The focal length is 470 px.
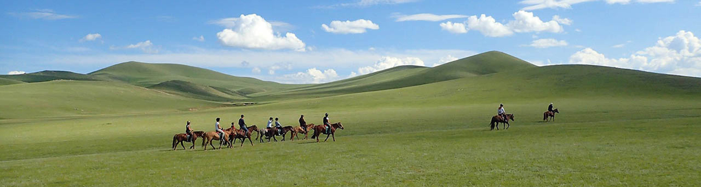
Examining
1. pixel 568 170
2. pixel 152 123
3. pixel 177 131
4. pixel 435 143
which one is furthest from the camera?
pixel 152 123

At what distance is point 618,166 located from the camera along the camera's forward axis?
18.2 m

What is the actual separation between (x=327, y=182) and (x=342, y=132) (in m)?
23.5

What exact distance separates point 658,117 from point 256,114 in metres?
52.5

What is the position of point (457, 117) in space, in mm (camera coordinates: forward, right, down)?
(52062, 11960, 2660)

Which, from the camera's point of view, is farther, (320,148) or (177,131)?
(177,131)

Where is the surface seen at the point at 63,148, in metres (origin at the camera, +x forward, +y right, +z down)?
(33.72, -20.70, 3.93)

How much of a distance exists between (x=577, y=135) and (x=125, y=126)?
46830mm

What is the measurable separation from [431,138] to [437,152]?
7.24 meters

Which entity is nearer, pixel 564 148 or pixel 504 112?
pixel 564 148

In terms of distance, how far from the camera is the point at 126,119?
6462cm

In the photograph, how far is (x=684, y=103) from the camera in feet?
224

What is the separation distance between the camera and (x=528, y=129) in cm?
3553

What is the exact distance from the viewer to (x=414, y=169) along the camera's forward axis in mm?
19312

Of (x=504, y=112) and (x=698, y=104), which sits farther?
(x=698, y=104)

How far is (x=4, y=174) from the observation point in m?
21.2

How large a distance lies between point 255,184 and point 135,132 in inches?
1329

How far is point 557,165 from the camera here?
19047 mm

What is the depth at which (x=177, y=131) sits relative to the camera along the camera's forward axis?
45.7 meters

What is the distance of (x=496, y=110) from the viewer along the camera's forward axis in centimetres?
6316

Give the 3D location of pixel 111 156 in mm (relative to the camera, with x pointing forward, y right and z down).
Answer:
(26781, -13707, 3616)

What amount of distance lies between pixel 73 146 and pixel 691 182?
121 ft

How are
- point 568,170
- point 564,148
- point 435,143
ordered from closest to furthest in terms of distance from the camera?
point 568,170 → point 564,148 → point 435,143
